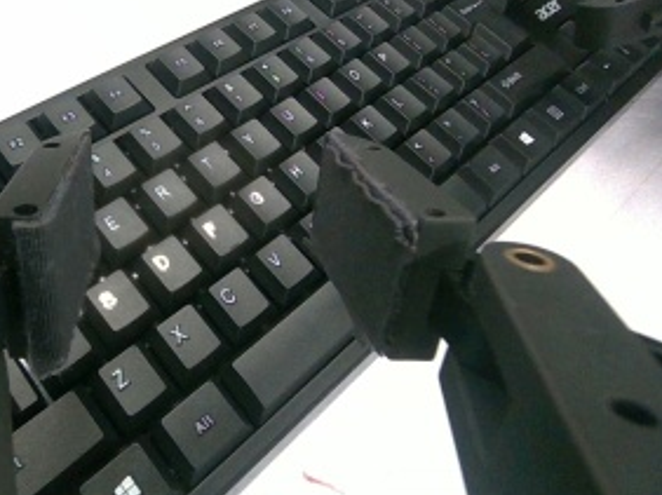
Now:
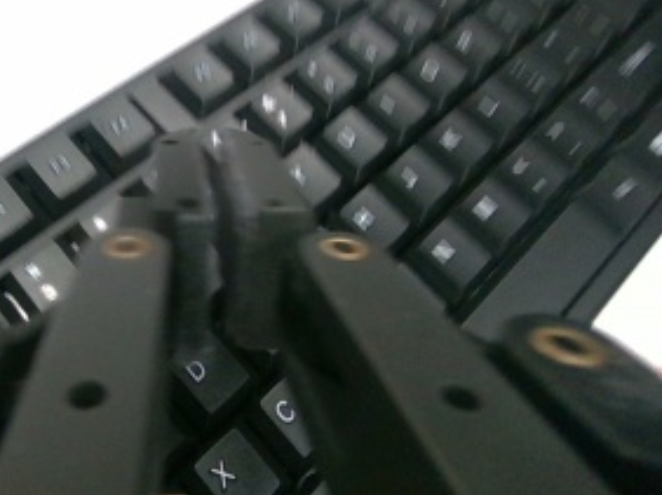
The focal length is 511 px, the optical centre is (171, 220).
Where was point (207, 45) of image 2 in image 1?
[185, 45]
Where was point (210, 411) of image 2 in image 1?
[171, 291]
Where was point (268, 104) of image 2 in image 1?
[229, 88]
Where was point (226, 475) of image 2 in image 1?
[180, 335]
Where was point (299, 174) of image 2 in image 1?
[249, 137]
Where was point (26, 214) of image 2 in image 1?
[41, 149]
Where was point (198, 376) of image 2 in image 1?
[162, 266]
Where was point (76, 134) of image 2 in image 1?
[82, 98]
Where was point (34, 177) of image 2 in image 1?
[48, 124]
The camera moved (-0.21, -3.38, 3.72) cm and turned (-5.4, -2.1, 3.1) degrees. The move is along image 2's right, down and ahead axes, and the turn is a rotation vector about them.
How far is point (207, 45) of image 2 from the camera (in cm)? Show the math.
In image 1: (185, 45)
Lens distortion: small
Without the rotation = (185, 45) rotated by (5.4, 2.1, -3.1) degrees = (193, -12)
Parallax in y = -12 - 45 = -57 px
Pixels from centre = -12 - 220 = -232 px
Depth = (focal length × move down - pixels from centre × move ahead) / parallax = (511 × (-3.38) - (-232) × 3.72) / (-57) = (-1727.18 - (-863.04)) / (-57) = -864.14 / (-57) = 15.2 cm
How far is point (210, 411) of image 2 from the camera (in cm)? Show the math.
In image 1: (171, 291)
Lens distortion: small
Without the rotation = (171, 291) rotated by (5.4, 2.1, -3.1) degrees = (192, 242)
Parallax in y = 242 - 411 = -169 px
Pixels from centre = 242 - 220 = 22 px
Depth = (focal length × move down - pixels from centre × move ahead) / parallax = (511 × (-3.38) - 22 × 3.72) / (-169) = (-1727.18 - 81.84) / (-169) = -1809.02 / (-169) = 10.7 cm
